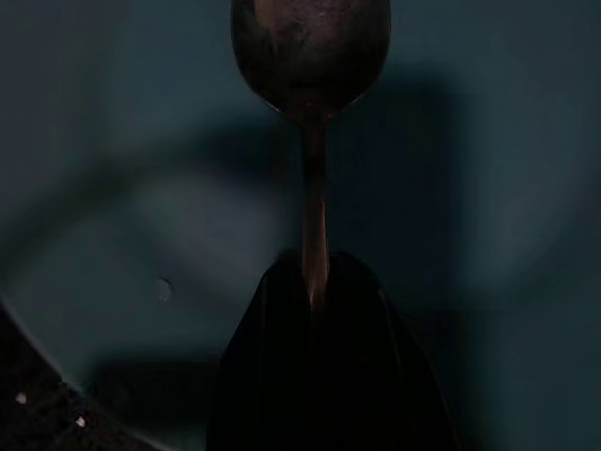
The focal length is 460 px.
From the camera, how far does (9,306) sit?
11.0 centimetres

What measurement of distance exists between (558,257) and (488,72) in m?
0.050

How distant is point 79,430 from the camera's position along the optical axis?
0.430ft

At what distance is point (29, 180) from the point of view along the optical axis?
11.6 centimetres

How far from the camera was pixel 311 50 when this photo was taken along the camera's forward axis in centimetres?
10.2

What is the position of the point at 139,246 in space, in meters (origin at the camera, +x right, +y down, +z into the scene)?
(-0.044, 0.005, 0.121)

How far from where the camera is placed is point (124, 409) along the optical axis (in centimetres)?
10.8

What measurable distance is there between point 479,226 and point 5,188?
0.122 m

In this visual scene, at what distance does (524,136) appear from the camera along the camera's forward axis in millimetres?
119

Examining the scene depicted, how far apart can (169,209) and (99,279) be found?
0.084 feet

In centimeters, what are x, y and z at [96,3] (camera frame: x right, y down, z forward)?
(-5.6, -6.1, 12.1)

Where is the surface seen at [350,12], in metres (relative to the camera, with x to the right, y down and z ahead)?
(0.011, -0.047, 0.099)

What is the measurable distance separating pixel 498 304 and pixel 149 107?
0.345ft

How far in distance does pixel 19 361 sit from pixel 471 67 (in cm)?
15.2

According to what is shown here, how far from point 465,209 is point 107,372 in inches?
3.87

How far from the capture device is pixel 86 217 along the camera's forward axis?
0.119 metres

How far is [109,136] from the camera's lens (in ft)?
0.404

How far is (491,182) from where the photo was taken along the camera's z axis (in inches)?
4.68
